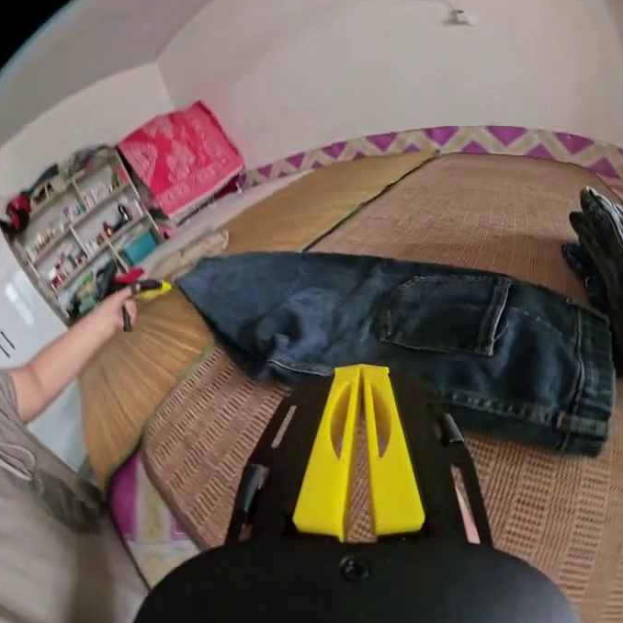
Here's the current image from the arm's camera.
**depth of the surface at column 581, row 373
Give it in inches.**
5.6 inches

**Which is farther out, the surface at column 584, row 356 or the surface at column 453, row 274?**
The surface at column 453, row 274

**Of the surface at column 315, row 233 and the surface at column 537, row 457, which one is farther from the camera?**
The surface at column 315, row 233

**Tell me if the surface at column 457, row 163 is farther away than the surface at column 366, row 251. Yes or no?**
Yes

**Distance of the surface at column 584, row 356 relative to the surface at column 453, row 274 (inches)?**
8.2 inches

